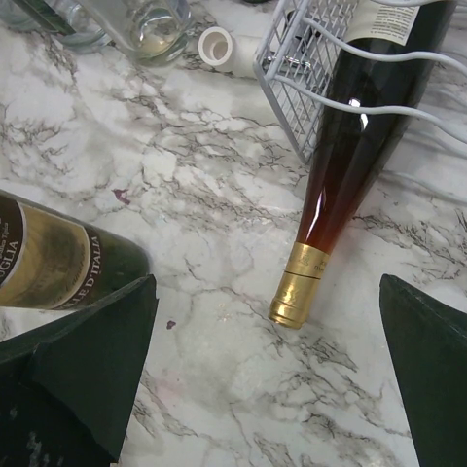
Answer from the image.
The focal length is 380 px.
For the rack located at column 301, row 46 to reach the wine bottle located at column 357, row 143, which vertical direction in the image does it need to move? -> Down
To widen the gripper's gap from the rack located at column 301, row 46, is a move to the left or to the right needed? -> Left
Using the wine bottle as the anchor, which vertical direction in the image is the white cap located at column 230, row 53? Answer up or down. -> Up
